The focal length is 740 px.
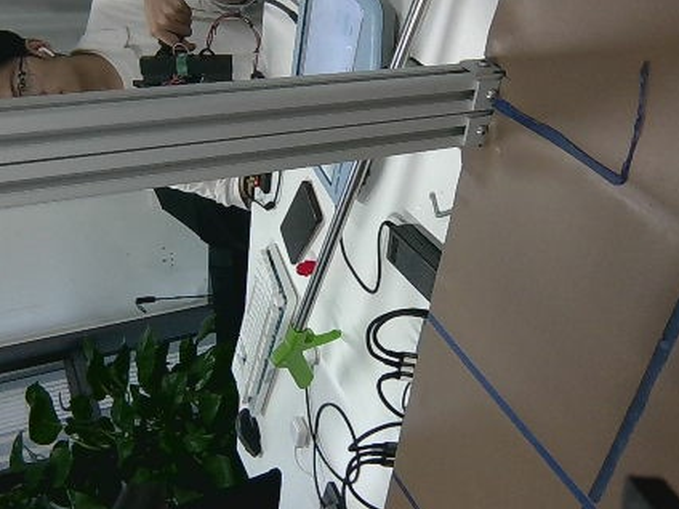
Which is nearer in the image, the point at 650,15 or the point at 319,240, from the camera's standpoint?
the point at 650,15

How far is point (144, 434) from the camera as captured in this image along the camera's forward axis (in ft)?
9.820

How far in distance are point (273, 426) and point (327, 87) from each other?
43.90 inches

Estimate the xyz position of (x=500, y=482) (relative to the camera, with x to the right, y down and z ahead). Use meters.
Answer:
(0.146, 0.207, 0.686)

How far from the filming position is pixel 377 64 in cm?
83.8

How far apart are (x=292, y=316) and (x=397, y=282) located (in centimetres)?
39.2

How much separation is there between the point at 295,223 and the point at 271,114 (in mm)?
699

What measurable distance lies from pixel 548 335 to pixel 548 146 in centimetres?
14.9

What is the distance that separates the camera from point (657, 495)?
0.447 feet

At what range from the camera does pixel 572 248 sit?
1.790ft

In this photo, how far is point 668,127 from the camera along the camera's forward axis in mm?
452

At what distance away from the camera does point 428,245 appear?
84.7cm

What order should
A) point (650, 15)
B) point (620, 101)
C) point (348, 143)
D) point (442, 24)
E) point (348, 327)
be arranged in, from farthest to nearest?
point (348, 327)
point (442, 24)
point (348, 143)
point (620, 101)
point (650, 15)

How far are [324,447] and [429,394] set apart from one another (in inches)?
21.74

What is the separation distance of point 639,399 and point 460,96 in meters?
0.253

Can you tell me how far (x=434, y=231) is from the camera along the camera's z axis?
0.852 metres

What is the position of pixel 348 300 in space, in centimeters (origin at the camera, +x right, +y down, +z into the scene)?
(1.3, 6.6, 109.1)

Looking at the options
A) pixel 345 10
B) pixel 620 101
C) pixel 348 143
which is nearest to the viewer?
pixel 620 101

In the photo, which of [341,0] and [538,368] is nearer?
[538,368]

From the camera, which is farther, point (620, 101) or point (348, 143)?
point (348, 143)

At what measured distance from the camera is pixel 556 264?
0.565 metres

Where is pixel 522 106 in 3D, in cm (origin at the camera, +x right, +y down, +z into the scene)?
(13.9, -11.3, 56.4)

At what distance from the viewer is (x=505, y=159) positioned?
23.36 inches
